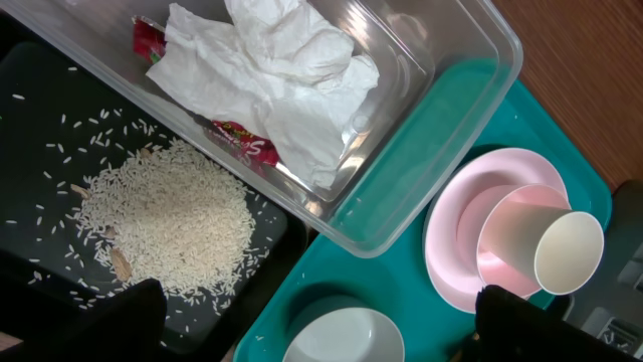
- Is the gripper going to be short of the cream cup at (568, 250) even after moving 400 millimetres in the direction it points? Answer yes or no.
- No.
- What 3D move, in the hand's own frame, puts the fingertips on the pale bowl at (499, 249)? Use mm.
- Move 173 millimetres to the right, 126 millimetres down and 184 millimetres forward.
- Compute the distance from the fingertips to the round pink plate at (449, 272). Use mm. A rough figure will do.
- The gap is 309 millimetres.
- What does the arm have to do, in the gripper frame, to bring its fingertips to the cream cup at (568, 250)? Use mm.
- Using the gripper's own axes, the move from the fingertips to the cream cup at (568, 250) is 215 millimetres to the right, 106 millimetres down and 157 millimetres forward.
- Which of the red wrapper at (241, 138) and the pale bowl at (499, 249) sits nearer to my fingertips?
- My pick is the red wrapper.
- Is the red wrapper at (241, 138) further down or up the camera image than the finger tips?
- The red wrapper at (241, 138) is further up in the camera image.
